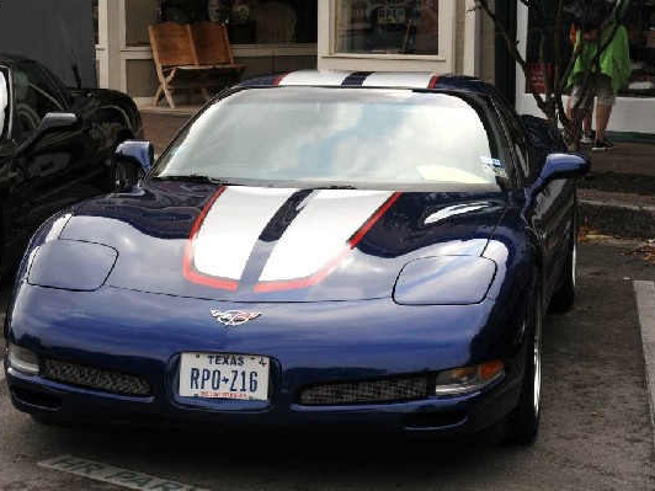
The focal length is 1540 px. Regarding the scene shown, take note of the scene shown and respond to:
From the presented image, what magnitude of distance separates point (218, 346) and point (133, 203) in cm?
126

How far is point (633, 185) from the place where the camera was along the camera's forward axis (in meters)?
12.0

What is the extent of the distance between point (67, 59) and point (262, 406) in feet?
24.0

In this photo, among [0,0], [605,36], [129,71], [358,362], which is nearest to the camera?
[358,362]

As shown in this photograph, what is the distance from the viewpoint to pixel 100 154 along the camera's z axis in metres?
9.67

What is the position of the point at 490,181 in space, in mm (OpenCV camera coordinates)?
(667, -262, 6311)

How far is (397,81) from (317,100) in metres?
0.42

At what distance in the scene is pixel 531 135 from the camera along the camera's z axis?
8.07m

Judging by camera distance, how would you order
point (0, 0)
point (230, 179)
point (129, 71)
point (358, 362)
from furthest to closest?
point (129, 71) → point (0, 0) → point (230, 179) → point (358, 362)

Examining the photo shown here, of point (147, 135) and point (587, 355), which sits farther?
point (147, 135)

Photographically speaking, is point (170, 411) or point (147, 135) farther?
point (147, 135)

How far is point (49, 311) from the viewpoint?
5233 mm

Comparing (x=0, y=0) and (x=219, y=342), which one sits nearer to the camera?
(x=219, y=342)

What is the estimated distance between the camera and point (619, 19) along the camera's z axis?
12414mm

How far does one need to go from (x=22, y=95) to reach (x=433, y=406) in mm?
4737

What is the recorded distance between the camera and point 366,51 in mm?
16661

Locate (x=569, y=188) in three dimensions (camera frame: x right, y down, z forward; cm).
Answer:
(122, -29, 779)

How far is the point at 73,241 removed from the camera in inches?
221

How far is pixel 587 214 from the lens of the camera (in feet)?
36.6

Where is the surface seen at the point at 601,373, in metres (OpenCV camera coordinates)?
(1.22, 0.57, 6.86)

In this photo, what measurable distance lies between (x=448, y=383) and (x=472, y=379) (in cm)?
10

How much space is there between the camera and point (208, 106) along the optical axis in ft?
22.9

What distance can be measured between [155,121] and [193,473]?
12.9 meters
